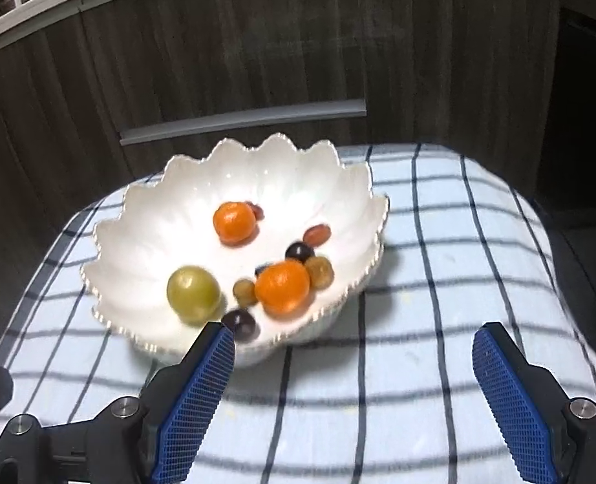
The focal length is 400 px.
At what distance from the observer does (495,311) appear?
0.294m

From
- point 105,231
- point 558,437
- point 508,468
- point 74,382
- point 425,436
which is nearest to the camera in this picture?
point 558,437

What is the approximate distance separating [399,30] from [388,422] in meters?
0.688

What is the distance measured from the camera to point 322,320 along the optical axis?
0.256 m

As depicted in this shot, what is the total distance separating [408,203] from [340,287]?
0.150 metres

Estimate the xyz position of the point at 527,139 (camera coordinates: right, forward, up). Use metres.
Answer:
(0.527, 0.790, 0.235)

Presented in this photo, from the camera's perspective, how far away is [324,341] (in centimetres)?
31.6

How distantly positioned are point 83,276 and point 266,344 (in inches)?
7.27

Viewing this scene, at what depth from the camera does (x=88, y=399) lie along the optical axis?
0.982ft

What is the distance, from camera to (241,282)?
345mm

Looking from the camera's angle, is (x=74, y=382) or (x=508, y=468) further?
(x=74, y=382)

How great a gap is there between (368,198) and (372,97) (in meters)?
0.495

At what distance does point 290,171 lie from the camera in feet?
1.447

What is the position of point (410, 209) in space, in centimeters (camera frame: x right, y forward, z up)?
(12.1, 41.6, 3.4)

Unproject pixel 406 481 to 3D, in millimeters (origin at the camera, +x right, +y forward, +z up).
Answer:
(64, 216, -155)

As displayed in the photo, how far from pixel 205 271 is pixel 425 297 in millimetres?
189

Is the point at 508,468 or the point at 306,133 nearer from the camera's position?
the point at 508,468

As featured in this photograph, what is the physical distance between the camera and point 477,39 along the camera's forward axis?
657 mm

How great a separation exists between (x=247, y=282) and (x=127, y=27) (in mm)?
676

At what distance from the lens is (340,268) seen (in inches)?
13.95

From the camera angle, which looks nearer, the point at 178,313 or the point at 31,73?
the point at 178,313

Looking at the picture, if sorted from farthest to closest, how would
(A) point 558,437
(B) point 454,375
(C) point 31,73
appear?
(C) point 31,73 > (B) point 454,375 > (A) point 558,437

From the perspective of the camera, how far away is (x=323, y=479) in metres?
0.229
